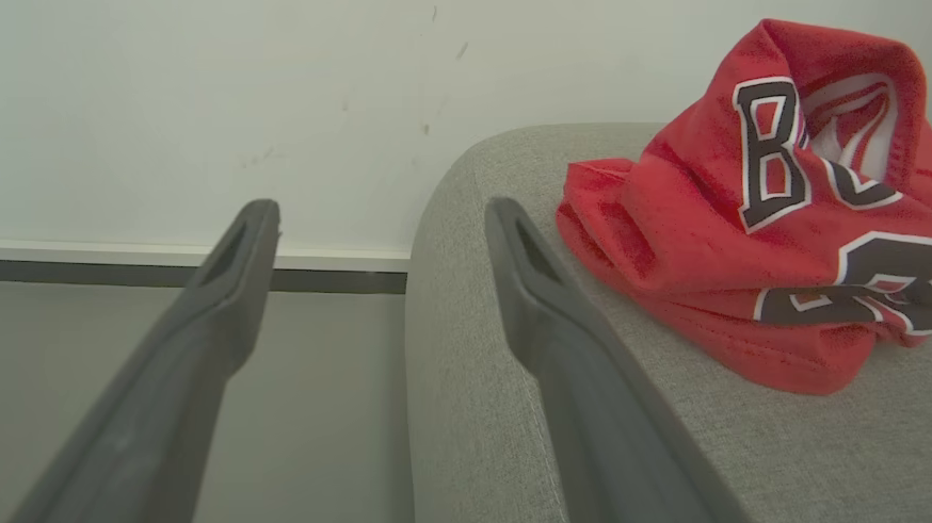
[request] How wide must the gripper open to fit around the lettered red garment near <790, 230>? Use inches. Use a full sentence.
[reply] Measured across, the lettered red garment near <790, 230> comes to 4.8 inches.
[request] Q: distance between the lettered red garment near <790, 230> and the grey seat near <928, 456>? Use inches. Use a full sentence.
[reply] Going straight from the lettered red garment near <790, 230> to the grey seat near <928, 456> covers 3.8 inches.
